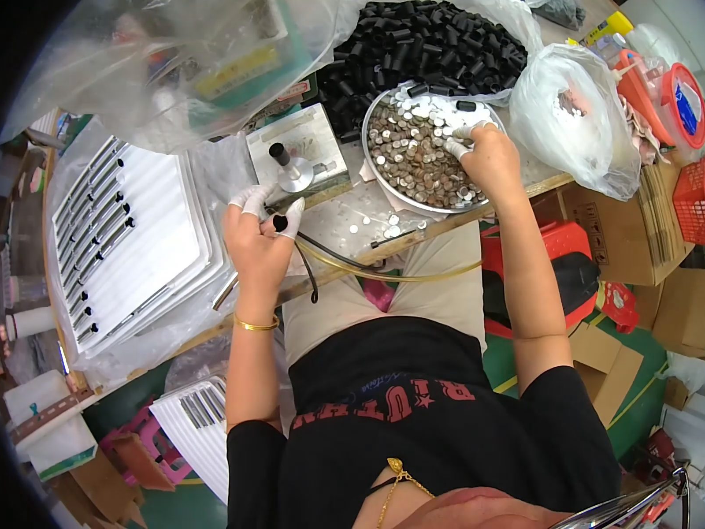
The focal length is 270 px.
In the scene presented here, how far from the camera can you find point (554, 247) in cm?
55.8

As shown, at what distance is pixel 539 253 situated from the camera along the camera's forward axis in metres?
0.272

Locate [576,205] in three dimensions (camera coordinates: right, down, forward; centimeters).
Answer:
(69.4, -19.9, 62.8)

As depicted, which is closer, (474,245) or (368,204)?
(368,204)

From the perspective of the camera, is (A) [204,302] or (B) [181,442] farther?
(B) [181,442]

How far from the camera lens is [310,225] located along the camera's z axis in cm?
40.8

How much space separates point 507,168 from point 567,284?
44.3cm

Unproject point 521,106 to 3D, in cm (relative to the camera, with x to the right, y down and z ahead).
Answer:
(25.4, -25.7, 31.4)

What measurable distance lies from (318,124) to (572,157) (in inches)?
15.73

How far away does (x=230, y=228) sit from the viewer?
27.2cm

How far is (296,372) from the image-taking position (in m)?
0.436

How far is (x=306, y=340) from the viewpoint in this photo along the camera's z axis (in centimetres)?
47.3

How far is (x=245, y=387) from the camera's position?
0.302 metres

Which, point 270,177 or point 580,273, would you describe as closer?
point 270,177

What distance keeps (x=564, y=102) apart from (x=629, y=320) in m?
1.336

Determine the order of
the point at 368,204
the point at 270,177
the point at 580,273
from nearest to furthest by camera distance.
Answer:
1. the point at 270,177
2. the point at 368,204
3. the point at 580,273

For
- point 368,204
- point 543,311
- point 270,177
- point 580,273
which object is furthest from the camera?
point 580,273

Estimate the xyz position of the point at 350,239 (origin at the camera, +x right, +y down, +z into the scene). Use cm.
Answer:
(-0.3, -3.7, 40.4)

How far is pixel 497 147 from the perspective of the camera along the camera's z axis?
0.862 feet

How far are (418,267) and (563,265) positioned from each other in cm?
38.4

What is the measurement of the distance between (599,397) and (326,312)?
4.191 feet

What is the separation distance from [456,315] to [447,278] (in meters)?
0.073

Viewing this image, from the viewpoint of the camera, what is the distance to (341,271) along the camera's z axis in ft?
1.243
